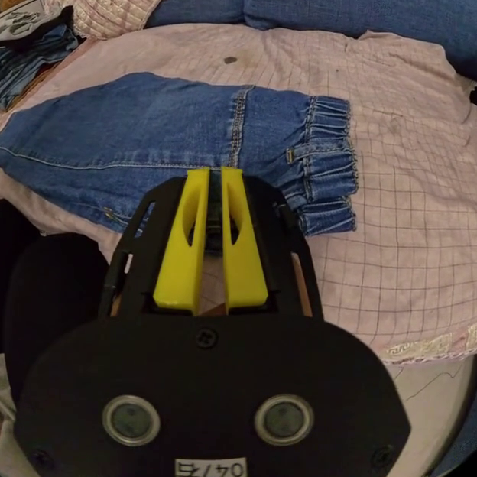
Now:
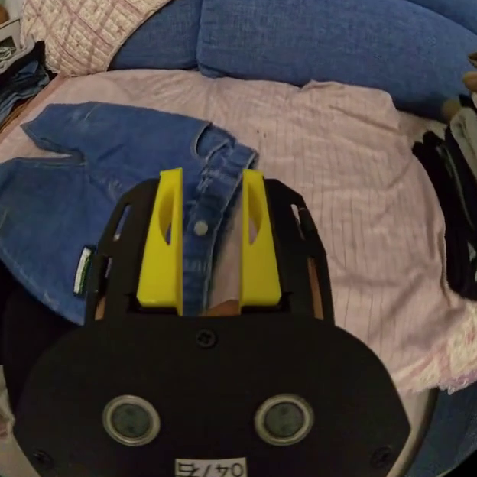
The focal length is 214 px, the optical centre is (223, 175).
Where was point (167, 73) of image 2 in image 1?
[212, 25]
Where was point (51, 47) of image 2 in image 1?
[80, 10]
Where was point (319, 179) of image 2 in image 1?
[404, 108]
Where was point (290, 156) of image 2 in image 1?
[370, 87]
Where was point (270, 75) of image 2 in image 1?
[325, 24]
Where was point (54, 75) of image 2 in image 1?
[83, 39]
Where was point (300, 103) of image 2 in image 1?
[361, 49]
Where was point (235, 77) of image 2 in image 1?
[287, 27]
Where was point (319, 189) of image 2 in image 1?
[408, 116]
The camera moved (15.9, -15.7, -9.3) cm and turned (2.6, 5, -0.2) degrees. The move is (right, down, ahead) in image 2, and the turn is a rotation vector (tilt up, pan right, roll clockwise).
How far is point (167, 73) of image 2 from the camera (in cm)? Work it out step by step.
In image 1: (212, 25)
Lens distortion: too large to triangulate
Estimated depth ~ 101.4 cm
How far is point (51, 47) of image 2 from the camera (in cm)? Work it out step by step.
In image 1: (80, 10)
Lens distortion: too large to triangulate
Estimated depth ~ 101.4 cm
